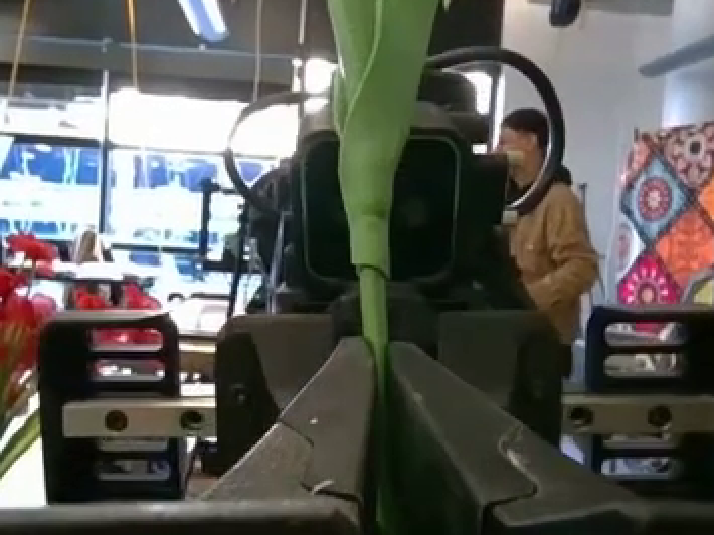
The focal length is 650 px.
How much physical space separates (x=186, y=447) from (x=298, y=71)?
4.37m

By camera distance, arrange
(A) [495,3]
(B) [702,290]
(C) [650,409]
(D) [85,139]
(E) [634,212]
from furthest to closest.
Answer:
(A) [495,3]
(D) [85,139]
(E) [634,212]
(B) [702,290]
(C) [650,409]

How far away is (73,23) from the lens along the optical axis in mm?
4092

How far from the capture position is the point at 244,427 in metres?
0.15

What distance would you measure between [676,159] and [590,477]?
343.5 centimetres

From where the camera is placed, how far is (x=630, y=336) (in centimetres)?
18.6

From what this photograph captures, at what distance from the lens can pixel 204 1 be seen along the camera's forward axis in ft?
11.58

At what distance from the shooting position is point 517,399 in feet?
0.51

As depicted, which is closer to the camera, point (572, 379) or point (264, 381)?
point (264, 381)

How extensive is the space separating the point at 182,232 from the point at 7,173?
3.863 ft

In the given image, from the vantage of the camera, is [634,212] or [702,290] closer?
[702,290]

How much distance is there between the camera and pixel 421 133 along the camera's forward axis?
18.1 cm

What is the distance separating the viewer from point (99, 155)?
4159mm

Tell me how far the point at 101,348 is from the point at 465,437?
13.8 cm

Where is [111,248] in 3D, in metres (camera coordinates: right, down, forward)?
(-1.621, -0.126, 4.198)

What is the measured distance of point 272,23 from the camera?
4253mm

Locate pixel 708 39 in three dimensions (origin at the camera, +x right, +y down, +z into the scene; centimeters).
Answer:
(200.2, -130.5, 380.0)

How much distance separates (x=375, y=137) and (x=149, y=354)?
10.6cm

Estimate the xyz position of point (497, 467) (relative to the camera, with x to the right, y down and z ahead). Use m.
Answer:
(0.014, 0.020, 0.066)

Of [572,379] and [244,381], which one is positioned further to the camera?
[572,379]

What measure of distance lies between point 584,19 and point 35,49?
3586 millimetres

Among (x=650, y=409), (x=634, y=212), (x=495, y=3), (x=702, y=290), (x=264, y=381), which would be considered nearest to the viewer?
(x=264, y=381)

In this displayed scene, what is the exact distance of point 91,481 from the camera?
0.599 ft
